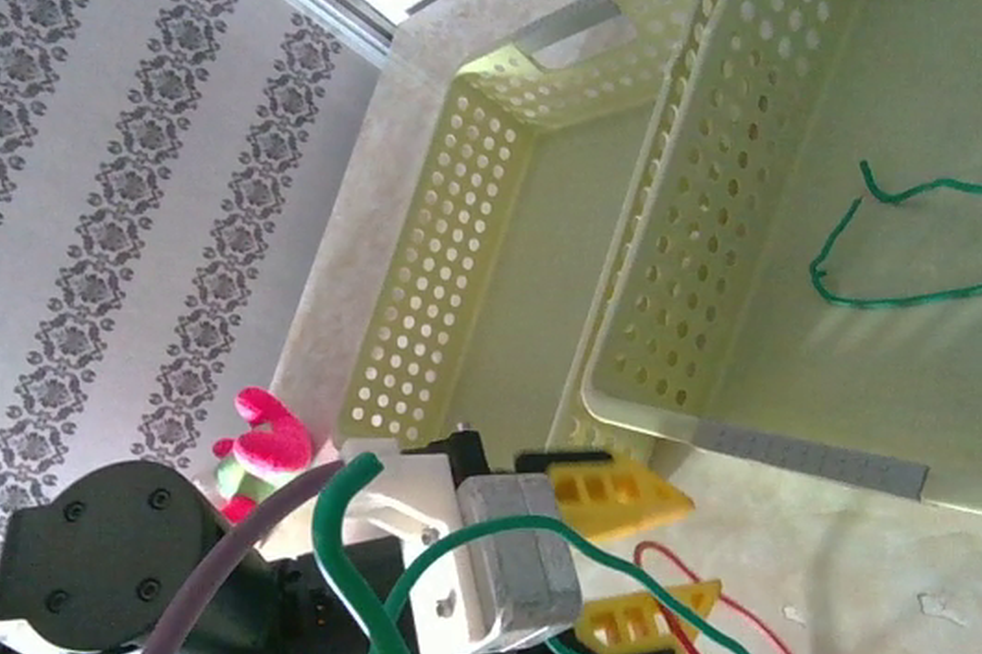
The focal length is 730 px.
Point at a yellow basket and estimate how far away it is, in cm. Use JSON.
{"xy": [537, 146], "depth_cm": 54.8}
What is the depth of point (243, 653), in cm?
22.5
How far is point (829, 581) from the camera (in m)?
0.300
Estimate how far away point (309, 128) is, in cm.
87.6
